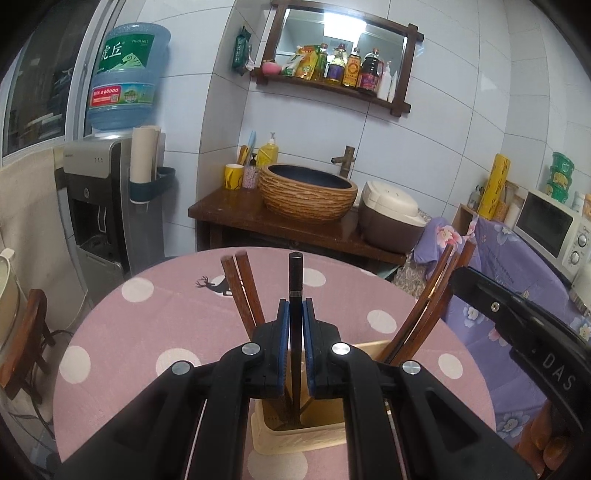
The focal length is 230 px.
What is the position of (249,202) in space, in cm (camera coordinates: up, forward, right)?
(17.9, 87.2, -18.4)

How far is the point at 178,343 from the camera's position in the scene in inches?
11.55

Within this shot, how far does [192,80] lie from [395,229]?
859 mm

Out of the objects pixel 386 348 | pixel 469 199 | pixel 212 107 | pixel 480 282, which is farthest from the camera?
pixel 469 199

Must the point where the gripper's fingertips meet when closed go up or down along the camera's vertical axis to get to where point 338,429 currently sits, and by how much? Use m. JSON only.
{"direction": "down", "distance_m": 0.101}

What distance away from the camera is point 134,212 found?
62.0cm

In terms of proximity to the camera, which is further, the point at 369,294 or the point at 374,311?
the point at 369,294

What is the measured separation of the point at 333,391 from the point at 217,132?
0.932m

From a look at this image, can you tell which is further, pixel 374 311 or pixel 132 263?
pixel 132 263

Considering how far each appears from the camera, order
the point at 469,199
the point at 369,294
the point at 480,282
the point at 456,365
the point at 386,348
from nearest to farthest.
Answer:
the point at 480,282 < the point at 386,348 < the point at 456,365 < the point at 369,294 < the point at 469,199

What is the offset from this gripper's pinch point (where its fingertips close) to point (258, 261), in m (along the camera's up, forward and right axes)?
(0.001, 0.404, -0.089)

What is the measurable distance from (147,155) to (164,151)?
0.226m

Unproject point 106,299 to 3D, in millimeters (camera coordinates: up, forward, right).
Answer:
(-97, 307, -356)

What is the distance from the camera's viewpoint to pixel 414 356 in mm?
357

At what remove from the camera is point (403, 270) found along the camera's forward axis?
2.496 ft

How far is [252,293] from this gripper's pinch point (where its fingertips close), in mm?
27

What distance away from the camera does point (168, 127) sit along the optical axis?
650 millimetres

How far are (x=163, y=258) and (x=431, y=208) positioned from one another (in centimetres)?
141.5

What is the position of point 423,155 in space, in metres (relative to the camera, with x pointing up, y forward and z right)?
(0.480, 0.976, 0.664)

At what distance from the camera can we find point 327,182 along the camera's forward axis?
3.171 feet

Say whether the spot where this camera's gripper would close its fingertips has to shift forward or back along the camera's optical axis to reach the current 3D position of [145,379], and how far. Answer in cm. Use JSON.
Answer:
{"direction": "forward", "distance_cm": 9.1}

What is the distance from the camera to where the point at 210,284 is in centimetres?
42.8

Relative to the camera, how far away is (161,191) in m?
0.623

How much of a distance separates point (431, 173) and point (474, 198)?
319 millimetres

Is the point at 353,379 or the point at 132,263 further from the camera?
the point at 132,263

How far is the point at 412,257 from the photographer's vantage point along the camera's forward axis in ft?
2.458

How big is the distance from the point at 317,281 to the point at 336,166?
74.1 centimetres
